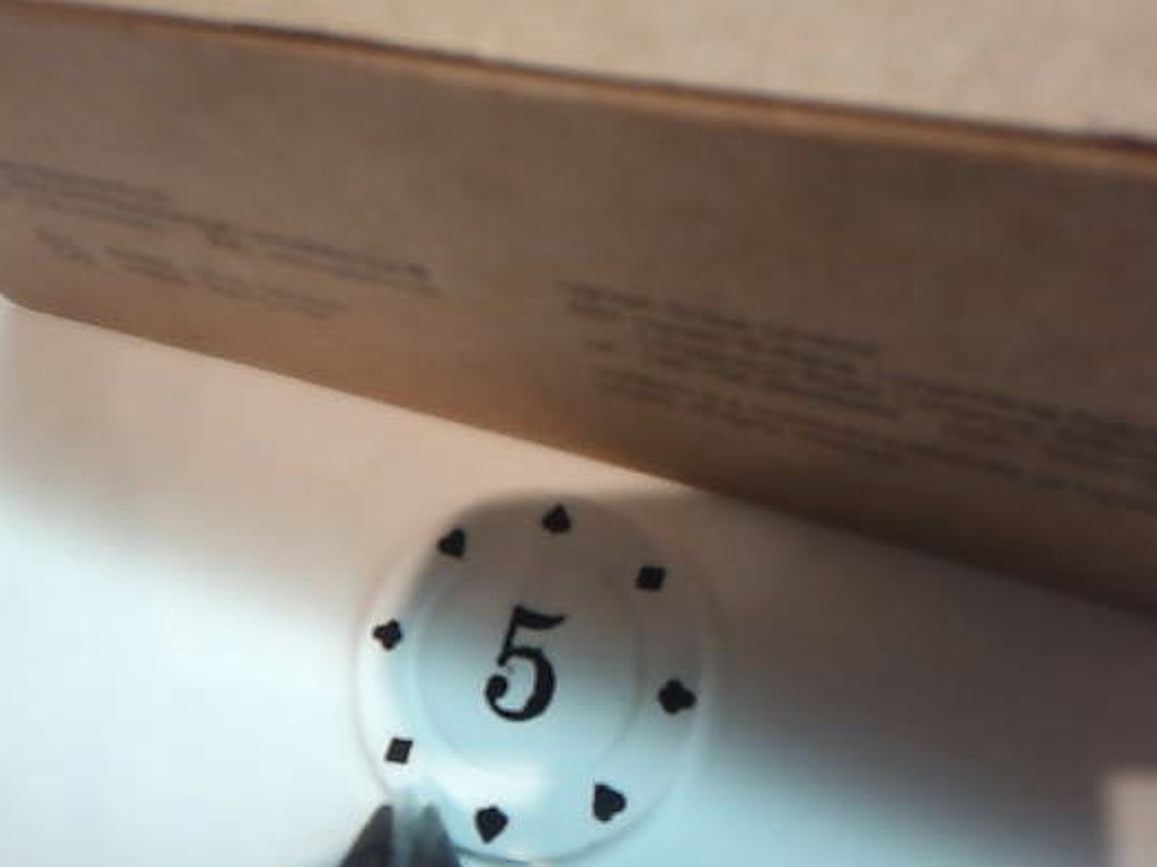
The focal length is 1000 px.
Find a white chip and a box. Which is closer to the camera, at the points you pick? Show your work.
White chip: at (529, 666), depth ≈ 10.4 cm
Box: at (742, 195), depth ≈ 5.2 cm
Compare the depths: 5.2 < 10.4
Closer: box
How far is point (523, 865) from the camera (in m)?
0.098
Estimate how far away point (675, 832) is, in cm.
9.6
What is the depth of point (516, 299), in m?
0.074
